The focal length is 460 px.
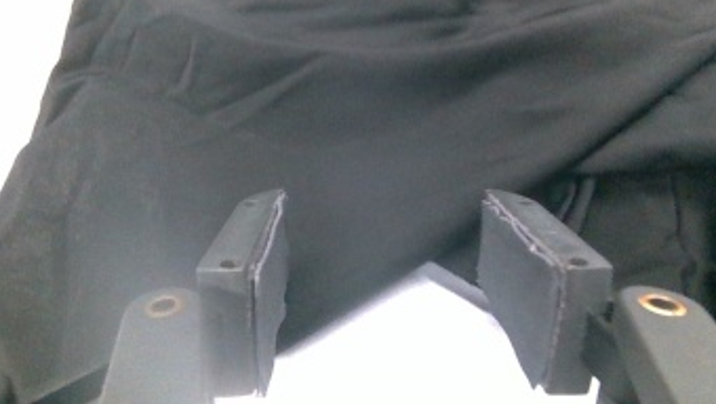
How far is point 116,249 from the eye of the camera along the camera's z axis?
13.7 centimetres

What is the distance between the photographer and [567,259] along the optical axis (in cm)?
7.1

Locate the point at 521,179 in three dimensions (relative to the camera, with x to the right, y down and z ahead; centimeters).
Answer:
(4.7, -0.6, 13.4)

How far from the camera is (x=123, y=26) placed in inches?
7.37

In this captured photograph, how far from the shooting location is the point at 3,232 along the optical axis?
13.4cm

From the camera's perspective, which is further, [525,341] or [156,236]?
[156,236]

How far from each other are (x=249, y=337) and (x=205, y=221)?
0.081 m

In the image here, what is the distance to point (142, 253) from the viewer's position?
13.7 cm

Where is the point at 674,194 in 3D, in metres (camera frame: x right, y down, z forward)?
(0.089, -0.002, 0.131)

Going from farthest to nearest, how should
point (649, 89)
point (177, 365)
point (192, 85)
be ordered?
1. point (192, 85)
2. point (649, 89)
3. point (177, 365)

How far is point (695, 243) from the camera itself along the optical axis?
0.398ft

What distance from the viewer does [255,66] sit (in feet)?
0.558

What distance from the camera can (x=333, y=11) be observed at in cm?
18.0

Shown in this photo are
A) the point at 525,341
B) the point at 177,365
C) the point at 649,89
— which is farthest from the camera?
the point at 649,89

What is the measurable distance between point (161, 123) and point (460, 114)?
0.351 ft

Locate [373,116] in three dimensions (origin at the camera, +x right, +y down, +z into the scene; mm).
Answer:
(5, -29, 157)

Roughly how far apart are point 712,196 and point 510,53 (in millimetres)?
75

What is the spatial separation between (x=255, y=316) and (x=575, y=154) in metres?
0.107

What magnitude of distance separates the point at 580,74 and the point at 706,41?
4.1cm

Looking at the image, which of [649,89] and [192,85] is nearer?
[649,89]

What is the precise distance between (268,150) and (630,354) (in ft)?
0.402

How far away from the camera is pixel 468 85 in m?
0.158

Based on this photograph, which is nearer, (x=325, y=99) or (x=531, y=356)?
(x=531, y=356)
